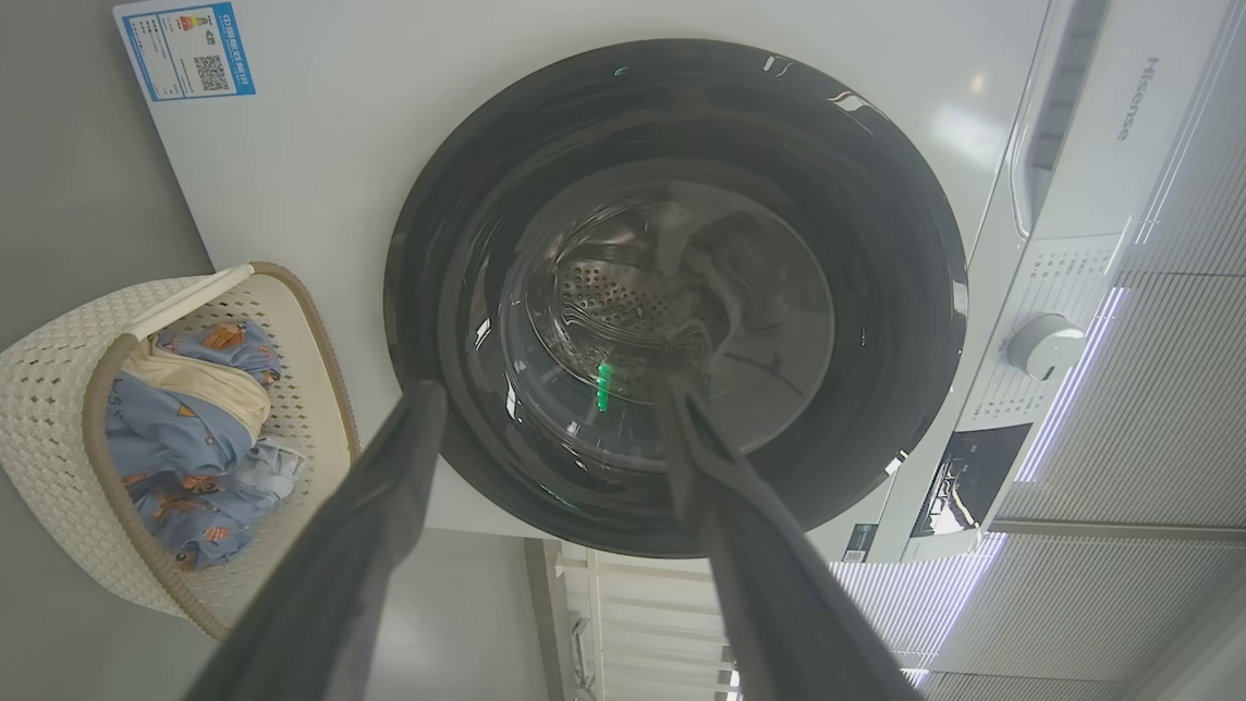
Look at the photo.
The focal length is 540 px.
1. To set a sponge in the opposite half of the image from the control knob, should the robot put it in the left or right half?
Left.
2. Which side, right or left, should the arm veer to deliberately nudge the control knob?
Right.
